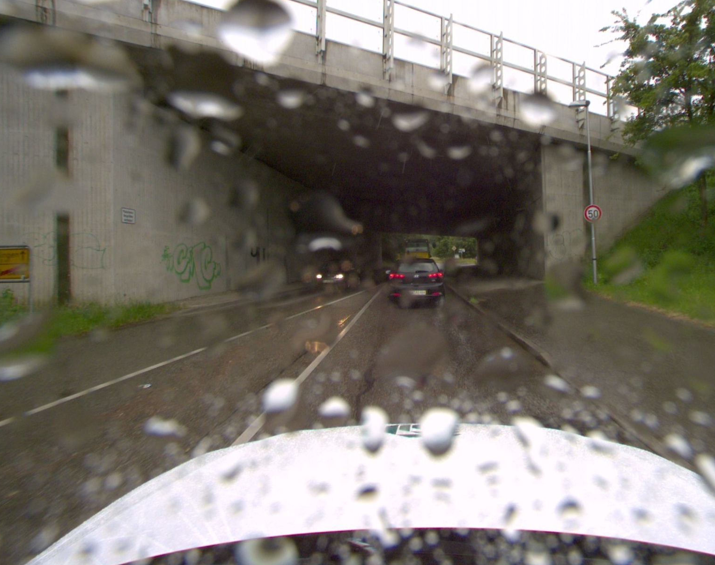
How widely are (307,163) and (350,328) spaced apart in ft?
58.8

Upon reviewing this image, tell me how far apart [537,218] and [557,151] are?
3.37 meters

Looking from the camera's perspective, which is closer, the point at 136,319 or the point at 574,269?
the point at 136,319

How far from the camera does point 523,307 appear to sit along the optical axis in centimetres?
1126

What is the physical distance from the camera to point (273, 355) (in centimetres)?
733

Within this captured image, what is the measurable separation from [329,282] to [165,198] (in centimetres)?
846

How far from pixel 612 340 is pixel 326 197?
117ft

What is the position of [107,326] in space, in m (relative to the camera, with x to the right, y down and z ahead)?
(-5.37, 0.91, 10.86)

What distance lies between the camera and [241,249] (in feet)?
71.3

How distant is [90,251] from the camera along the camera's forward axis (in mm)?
13707

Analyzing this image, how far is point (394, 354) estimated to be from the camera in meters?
12.5

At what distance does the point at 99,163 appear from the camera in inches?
539

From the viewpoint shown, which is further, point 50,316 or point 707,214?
point 707,214

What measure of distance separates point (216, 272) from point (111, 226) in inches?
229

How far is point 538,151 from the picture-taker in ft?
68.3

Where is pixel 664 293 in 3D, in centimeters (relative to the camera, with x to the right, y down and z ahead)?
(751, 28, 1026)

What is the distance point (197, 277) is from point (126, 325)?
23.0ft

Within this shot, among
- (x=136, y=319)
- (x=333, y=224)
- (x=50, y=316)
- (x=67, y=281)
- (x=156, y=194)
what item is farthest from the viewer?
(x=333, y=224)

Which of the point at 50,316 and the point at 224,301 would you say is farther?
the point at 224,301

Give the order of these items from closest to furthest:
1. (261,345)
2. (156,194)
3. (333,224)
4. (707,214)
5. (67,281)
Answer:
1. (261,345)
2. (67,281)
3. (156,194)
4. (707,214)
5. (333,224)

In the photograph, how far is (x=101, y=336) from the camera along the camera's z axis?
10.4m

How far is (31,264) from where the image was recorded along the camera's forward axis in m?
9.89

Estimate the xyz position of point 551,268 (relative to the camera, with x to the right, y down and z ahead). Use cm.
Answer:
(916, -63, 2031)
